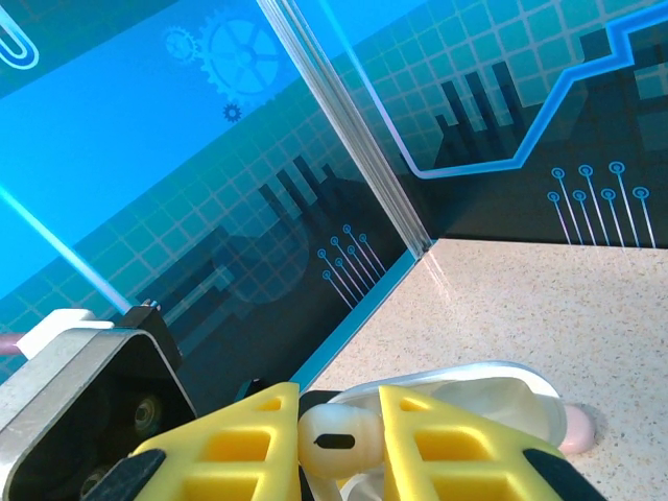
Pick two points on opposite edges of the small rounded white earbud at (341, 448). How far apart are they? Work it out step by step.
Actual span ≈ 1.3 cm
Opposite edges: (341, 404), (341, 478)
Apparent span = 478 - 404 = 74 px
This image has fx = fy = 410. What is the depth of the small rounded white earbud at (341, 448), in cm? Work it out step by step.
Depth = focal length × actual span / apparent span = 410 × 1.3 / 74 = 7.2 cm
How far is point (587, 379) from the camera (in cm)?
44.5
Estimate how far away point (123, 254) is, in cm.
60.3
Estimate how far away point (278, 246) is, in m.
0.736
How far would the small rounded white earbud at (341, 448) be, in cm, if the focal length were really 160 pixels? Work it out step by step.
Depth = focal length × actual span / apparent span = 160 × 1.3 / 74 = 2.8 cm
